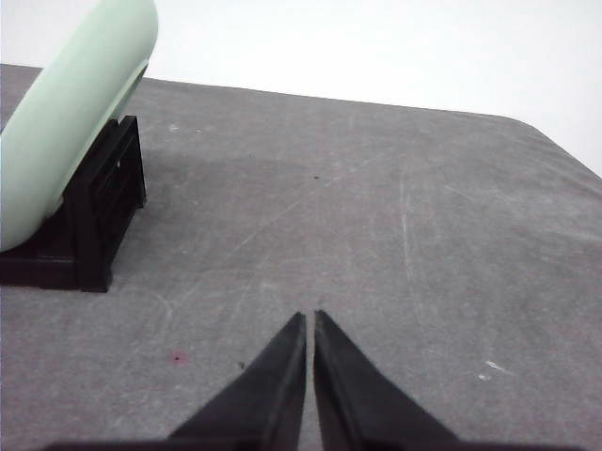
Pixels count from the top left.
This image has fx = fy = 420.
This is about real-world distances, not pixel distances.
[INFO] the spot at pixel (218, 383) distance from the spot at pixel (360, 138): 41 centimetres
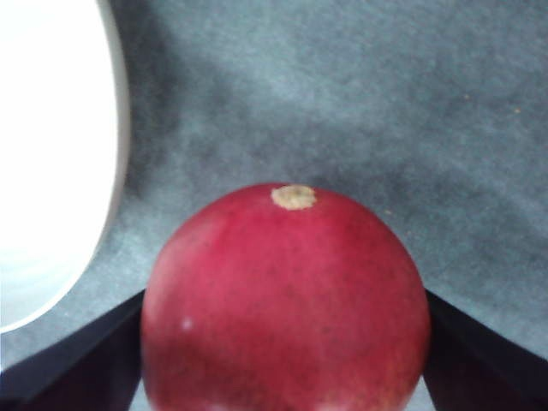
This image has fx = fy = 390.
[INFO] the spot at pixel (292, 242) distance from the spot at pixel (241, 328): 2 centimetres
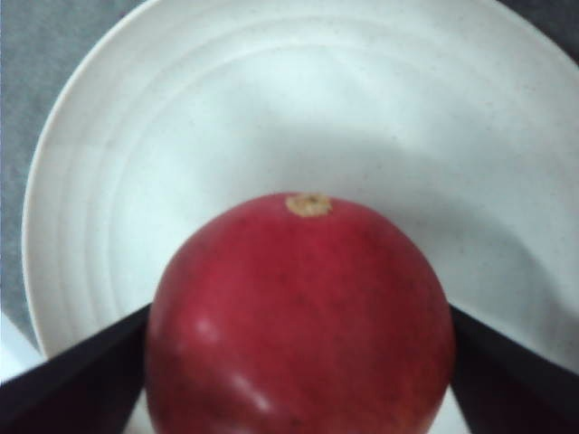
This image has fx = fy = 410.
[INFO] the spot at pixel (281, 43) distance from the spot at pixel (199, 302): 9 centimetres
